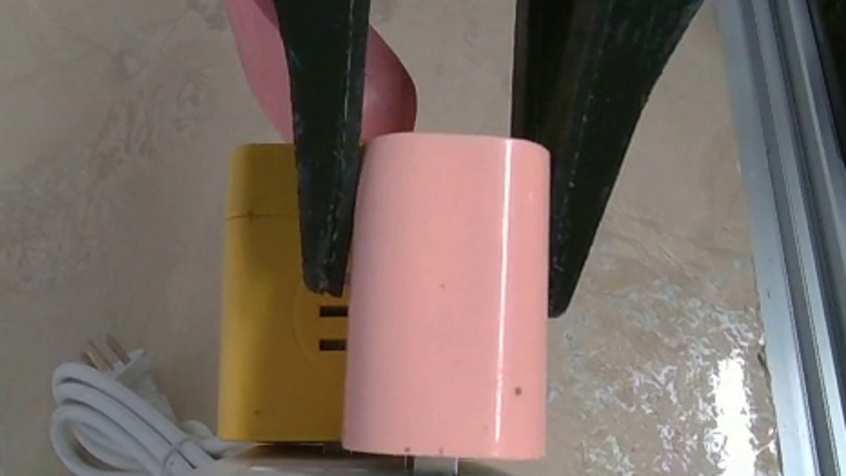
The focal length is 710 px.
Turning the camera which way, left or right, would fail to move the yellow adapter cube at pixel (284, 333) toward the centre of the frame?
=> right
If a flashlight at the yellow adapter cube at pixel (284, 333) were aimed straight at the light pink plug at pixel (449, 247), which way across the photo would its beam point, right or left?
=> right
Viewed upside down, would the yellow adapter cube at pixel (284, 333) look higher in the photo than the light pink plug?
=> yes
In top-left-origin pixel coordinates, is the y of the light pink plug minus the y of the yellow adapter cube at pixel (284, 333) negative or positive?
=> negative
